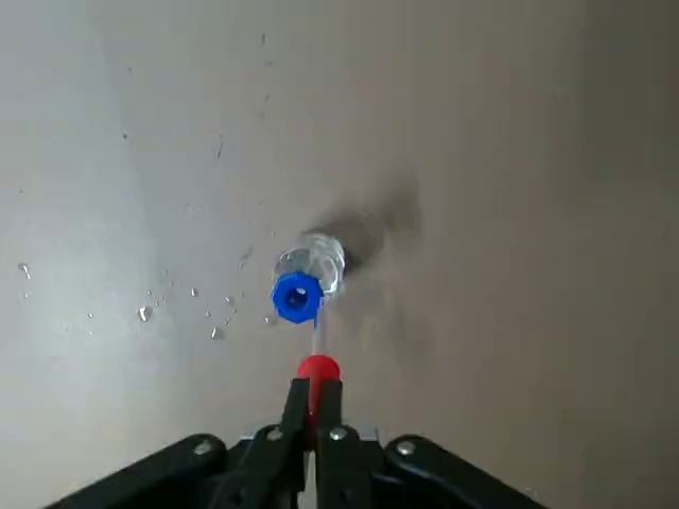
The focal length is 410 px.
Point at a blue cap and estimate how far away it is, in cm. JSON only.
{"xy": [298, 294], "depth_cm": 29.4}
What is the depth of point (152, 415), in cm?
43.4
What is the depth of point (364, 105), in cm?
35.0
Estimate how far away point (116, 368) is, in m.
0.422
